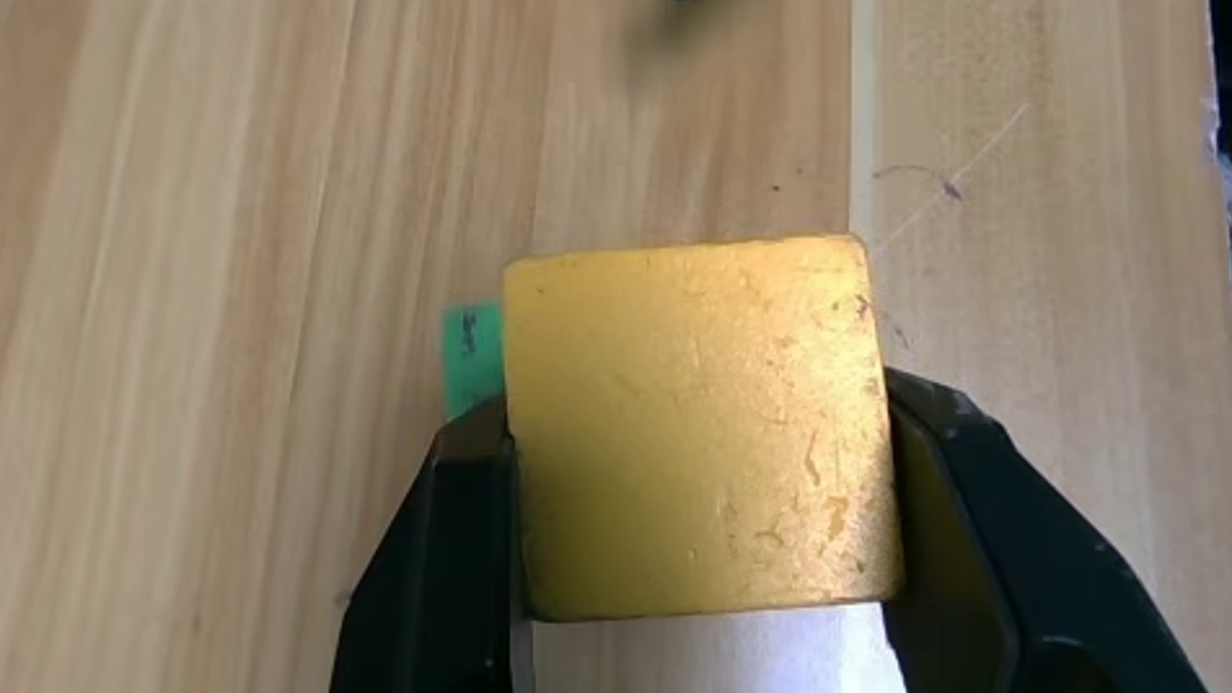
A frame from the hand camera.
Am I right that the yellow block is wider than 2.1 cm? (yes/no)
yes

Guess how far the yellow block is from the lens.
11.0 cm

